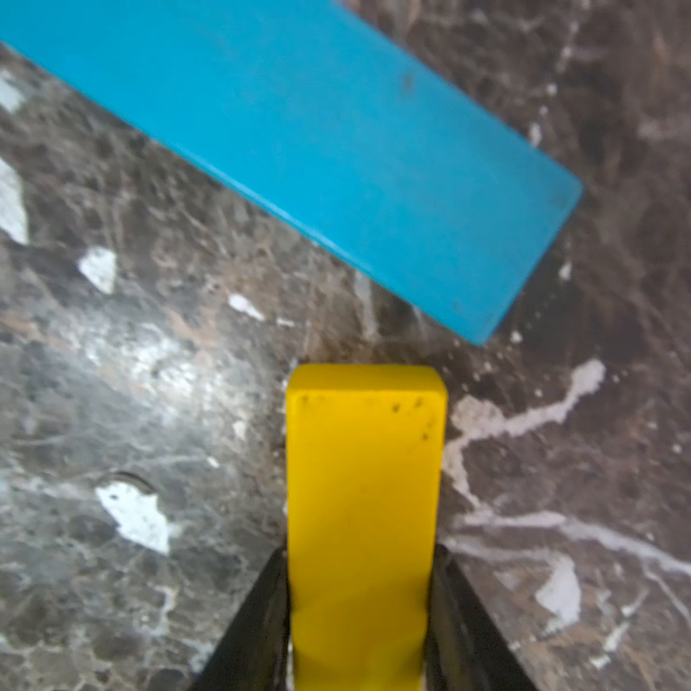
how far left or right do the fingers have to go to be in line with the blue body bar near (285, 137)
Left: 11 millimetres
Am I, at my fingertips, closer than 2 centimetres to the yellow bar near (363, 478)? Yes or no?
No
